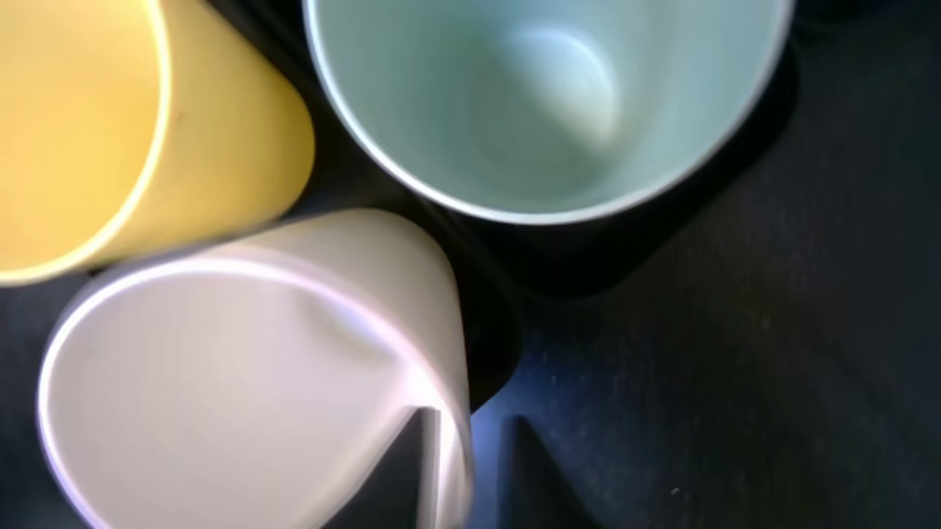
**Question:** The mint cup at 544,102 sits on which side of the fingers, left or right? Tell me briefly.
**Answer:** Looks like right.

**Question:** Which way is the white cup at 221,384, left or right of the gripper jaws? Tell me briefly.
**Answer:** From what I can see, left.

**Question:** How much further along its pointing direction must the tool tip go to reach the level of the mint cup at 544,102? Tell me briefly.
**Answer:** About 0.098 m along the axis.

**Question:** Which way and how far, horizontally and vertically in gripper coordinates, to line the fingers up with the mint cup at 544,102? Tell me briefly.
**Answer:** The gripper should go 0.024 m right and 0.047 m up.

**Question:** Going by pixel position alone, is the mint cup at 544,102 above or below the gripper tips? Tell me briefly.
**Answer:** In the frame, the mint cup at 544,102 is above the gripper tips.

